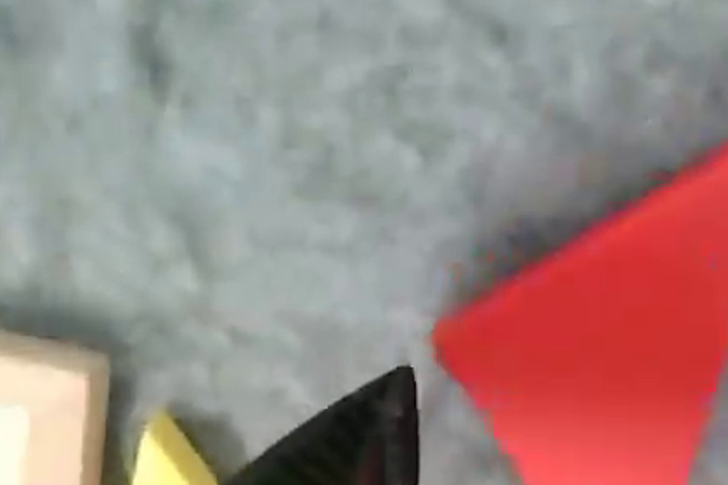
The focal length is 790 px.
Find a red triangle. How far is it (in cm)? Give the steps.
Pixel: (623, 357)
Edges: (492, 289), (723, 368)
Apparent size = √((723 − 492)² + (368 − 289)²) = 244 px
True size ≈ 4.0 cm
Depth = focal length × true size ÷ apparent size = 790 × 4.0 ÷ 244 = 13.0 cm
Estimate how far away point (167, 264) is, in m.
0.135
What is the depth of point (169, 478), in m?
0.135
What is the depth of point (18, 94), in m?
0.128
